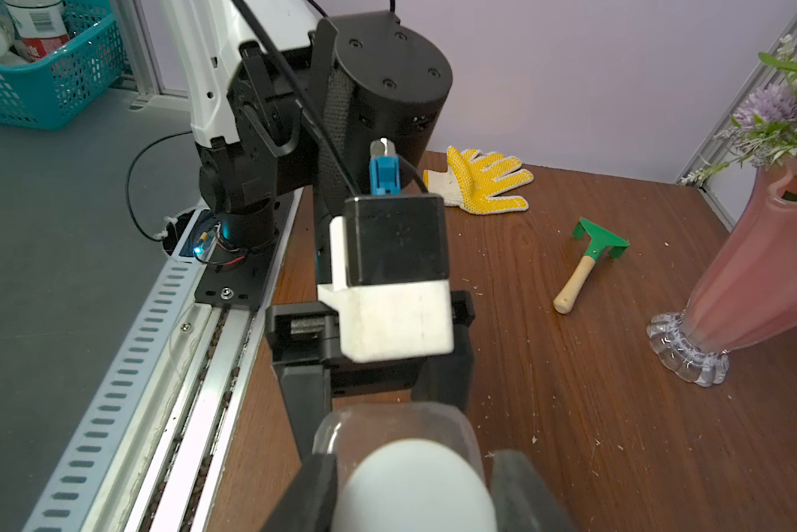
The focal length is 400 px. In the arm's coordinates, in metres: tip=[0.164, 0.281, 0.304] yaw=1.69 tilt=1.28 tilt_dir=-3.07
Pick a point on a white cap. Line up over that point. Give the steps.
White cap: at (417, 530)
Spot straight below the gripper: (400, 476)
Error right in the picture ≈ 0.000 m
Error up in the picture ≈ -0.014 m
Picture right, in the arm's axes = (cos(yaw), sin(yaw)) = (cos(1.69), sin(1.69)) = (-0.119, 0.993)
Picture up, in the arm's axes = (-sin(yaw), cos(yaw)) = (-0.993, -0.119)
Move = error right · picture right + error up · picture up = 0.000 · (-0.119, 0.993) + (-0.014) · (-0.993, -0.119) = (0.014, 0.002) m
Target = tip + move = (0.164, 0.281) + (0.014, 0.002) = (0.178, 0.283) m
Length of the move = √(0.014² + 0.002²) = 0.014 m
Lined up to begin with (within 0.02 m)? 0.014 < 0.02, so yes
